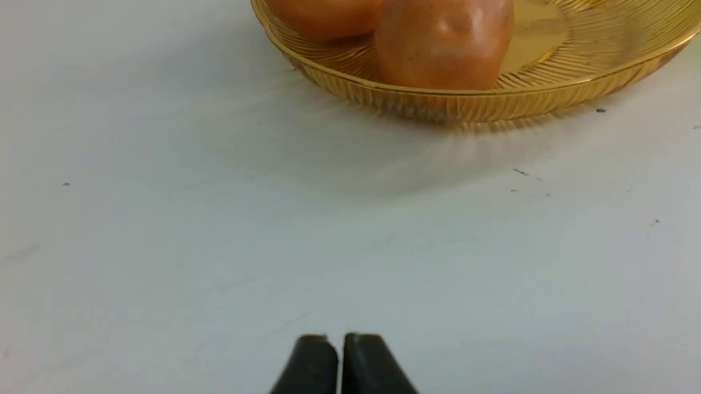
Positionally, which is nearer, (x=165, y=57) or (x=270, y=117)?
(x=270, y=117)

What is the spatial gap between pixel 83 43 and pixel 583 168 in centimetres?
32.6

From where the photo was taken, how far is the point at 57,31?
0.488 metres

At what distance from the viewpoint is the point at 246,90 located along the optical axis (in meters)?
0.414

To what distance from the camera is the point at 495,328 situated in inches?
10.74

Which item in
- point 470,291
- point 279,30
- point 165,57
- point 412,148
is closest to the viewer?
point 470,291

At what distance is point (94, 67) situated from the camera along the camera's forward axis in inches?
17.65

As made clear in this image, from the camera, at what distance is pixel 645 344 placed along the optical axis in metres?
0.263

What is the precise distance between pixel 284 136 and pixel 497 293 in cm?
14.6

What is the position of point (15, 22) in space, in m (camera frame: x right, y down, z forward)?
(-0.236, -0.123, 0.504)

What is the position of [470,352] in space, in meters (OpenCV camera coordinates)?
(0.044, 0.057, 0.266)

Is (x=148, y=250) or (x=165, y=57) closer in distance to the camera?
(x=148, y=250)

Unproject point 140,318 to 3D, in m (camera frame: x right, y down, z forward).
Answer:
(-0.086, 0.050, 0.291)

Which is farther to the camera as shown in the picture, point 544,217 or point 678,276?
point 544,217

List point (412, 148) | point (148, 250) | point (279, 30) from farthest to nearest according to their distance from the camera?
point (279, 30) → point (412, 148) → point (148, 250)

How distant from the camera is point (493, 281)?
0.290 metres

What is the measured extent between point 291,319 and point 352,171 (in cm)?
9.3

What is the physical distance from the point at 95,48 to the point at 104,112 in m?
0.079

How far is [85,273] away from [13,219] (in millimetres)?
61

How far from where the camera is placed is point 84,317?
294 millimetres

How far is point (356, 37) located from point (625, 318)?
22.4cm

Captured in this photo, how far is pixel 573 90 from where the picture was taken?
33.2 cm

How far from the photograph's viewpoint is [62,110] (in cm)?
41.5
